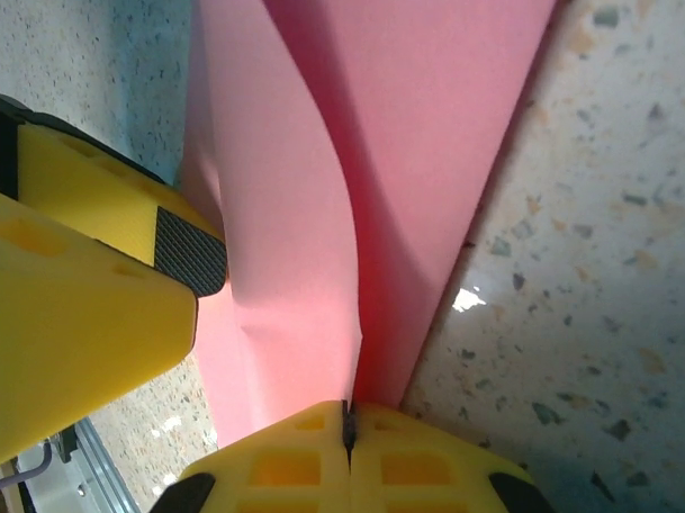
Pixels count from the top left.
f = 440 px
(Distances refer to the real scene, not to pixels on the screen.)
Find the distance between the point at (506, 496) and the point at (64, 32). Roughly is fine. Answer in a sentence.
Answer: A string stretched from the point at (506, 496) to the point at (64, 32) would measure 22 centimetres.
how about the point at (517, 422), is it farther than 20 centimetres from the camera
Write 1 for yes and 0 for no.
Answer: 0
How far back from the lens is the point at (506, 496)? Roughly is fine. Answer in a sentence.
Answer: The depth at the point at (506, 496) is 6 centimetres.
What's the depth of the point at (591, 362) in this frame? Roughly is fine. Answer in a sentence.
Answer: The distance between the lens and the point at (591, 362) is 6 centimetres.
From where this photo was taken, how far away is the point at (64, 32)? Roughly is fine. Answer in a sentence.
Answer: The camera is separated from the point at (64, 32) by 18 centimetres.
